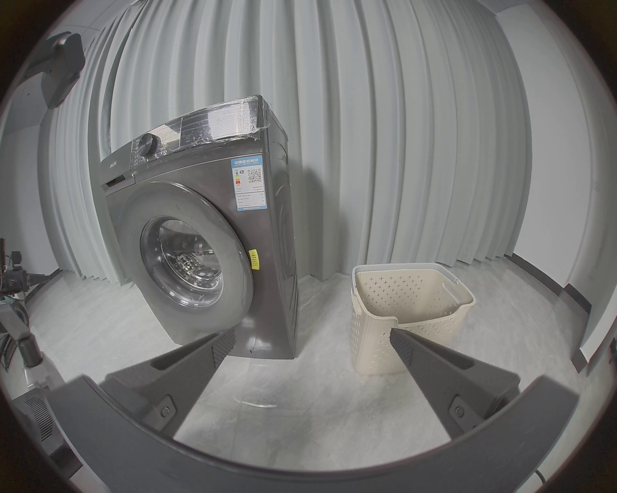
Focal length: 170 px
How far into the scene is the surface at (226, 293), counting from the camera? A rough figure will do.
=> 44cm
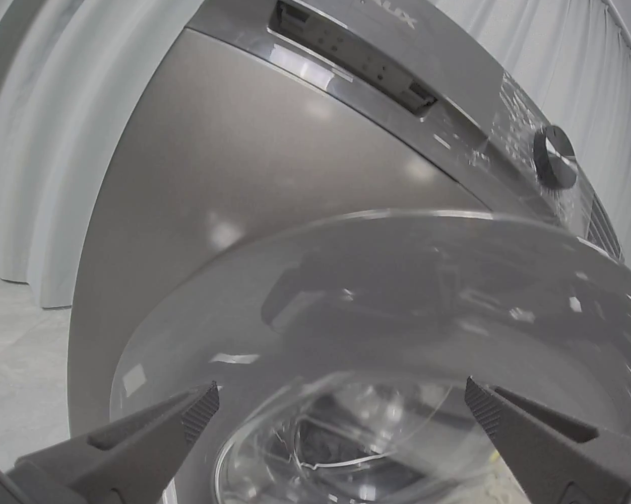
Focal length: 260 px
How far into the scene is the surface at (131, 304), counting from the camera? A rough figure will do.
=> 16cm
